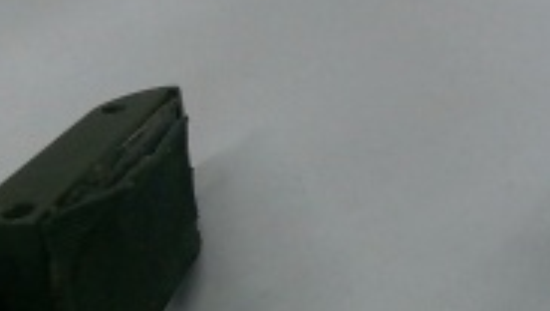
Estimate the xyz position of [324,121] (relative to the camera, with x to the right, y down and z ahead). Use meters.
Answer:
(0.009, -0.006, 0.110)

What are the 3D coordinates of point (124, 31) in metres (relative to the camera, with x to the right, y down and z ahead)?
(-0.026, -0.022, 0.124)

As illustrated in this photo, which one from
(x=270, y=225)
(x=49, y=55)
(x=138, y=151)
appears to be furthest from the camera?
(x=49, y=55)

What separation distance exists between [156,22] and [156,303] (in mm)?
58

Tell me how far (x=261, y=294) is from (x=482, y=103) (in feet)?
0.15

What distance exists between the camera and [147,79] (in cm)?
11.9

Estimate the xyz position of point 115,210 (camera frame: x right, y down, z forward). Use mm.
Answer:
(-16, 6, 74)

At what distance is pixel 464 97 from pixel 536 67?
1.4 cm

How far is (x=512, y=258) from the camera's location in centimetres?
9.5

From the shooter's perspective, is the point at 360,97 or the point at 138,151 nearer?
the point at 138,151

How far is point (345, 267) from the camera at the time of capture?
0.10 m

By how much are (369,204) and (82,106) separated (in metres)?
0.05

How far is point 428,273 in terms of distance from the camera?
0.10 m

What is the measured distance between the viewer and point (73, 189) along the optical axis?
70 millimetres

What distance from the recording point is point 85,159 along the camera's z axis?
0.244 ft

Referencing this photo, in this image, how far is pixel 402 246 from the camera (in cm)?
9.9

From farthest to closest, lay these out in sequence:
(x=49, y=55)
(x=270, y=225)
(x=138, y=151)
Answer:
1. (x=49, y=55)
2. (x=270, y=225)
3. (x=138, y=151)

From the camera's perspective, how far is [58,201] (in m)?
0.07

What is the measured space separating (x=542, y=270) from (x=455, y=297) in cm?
1.4

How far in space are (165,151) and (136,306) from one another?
0.74 inches

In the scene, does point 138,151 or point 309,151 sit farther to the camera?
point 309,151

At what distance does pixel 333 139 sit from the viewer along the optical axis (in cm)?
10.8
